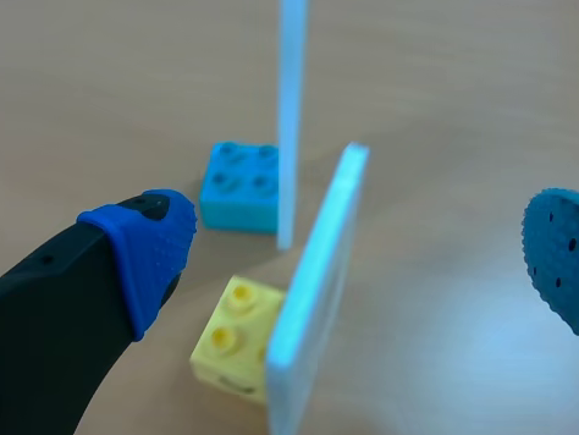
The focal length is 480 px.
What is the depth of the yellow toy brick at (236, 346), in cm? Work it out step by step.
True size ≈ 3.5 cm
Edges: (224, 389), (255, 281)
Size in the image = √((255 - 224)² + (389 - 281)²) = 112 px
Depth = focal length · true size / size in the image = 480 · 3.5 / 112 = 15.0 cm
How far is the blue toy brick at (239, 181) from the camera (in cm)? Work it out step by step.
True size ≈ 3.3 cm
Edges: (236, 230), (243, 143)
Size in the image = √((243 - 236)² + (230 - 143)²) = 87 px
Depth = focal length · true size / size in the image = 480 · 3.3 / 87 = 18.2 cm
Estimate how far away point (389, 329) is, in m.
0.17
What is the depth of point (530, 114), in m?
0.26
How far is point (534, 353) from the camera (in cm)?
17.0
